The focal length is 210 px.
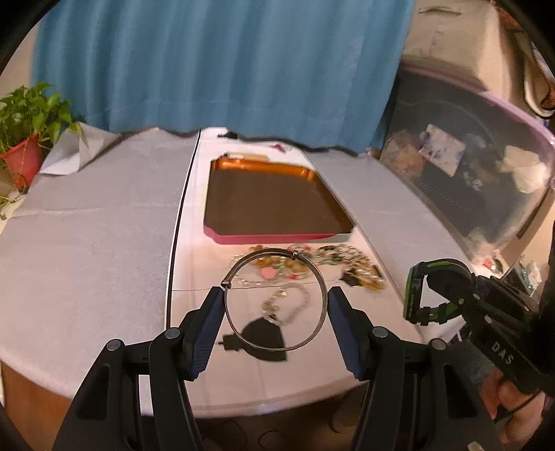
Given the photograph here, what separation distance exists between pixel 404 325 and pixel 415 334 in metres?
0.023

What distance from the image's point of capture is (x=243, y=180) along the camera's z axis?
438 mm

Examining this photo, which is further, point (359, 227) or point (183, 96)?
point (183, 96)

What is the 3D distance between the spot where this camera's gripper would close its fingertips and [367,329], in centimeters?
6.6

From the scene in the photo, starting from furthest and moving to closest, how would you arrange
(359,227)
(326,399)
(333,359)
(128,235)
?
(359,227) > (128,235) > (333,359) > (326,399)

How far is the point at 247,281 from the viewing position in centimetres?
26.0

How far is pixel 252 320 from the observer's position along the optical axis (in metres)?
0.223

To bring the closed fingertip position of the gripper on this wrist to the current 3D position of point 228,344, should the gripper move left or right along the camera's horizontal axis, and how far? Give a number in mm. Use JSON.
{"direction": "left", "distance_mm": 49}

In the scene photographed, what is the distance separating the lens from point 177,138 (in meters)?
0.560

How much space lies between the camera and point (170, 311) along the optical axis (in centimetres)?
20.7

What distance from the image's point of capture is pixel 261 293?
251 mm

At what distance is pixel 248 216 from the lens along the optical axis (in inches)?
13.86

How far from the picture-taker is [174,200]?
346 mm

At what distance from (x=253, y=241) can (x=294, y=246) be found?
0.202ft

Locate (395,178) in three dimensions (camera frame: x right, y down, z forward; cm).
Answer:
(43.0, -20.2, 66.0)

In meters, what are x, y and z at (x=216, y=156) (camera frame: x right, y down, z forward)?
(-0.150, -0.201, 0.506)

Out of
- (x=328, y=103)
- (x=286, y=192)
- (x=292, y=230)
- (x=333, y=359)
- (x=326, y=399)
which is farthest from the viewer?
(x=328, y=103)

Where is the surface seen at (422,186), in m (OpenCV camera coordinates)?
(0.487, -0.164, 0.576)

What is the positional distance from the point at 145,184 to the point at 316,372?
1.418ft

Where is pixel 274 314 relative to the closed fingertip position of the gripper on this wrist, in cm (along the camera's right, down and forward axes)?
(-0.1, 5.6, 10.3)

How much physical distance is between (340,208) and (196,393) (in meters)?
0.381

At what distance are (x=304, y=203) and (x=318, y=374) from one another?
31.1cm

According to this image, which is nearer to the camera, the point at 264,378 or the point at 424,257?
the point at 264,378

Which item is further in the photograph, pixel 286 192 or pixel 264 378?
pixel 286 192

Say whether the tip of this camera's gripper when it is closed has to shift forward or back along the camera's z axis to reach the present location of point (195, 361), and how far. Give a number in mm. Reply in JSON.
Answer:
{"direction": "back", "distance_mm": 64}

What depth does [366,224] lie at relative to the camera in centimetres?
40.9

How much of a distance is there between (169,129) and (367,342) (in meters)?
0.704
